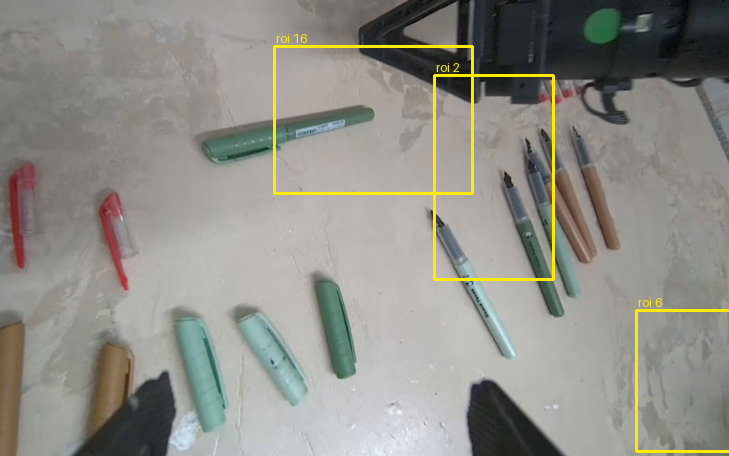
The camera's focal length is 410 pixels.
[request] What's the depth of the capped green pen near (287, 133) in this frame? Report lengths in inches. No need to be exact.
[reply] approx. 11 inches
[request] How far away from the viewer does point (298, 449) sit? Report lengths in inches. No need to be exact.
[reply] approx. 10 inches
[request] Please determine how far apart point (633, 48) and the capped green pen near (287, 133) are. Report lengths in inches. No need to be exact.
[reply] approx. 8 inches
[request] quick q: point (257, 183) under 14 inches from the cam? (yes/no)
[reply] yes
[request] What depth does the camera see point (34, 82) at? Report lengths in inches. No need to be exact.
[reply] approx. 8 inches
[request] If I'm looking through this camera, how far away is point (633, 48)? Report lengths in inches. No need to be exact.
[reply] approx. 8 inches
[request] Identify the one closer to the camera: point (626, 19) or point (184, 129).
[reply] point (626, 19)
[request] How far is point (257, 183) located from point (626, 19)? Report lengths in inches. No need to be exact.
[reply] approx. 9 inches
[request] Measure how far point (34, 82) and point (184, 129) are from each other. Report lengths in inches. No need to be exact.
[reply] approx. 3 inches
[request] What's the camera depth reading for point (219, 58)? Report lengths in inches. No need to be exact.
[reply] approx. 11 inches
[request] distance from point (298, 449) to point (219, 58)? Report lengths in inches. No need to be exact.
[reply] approx. 10 inches
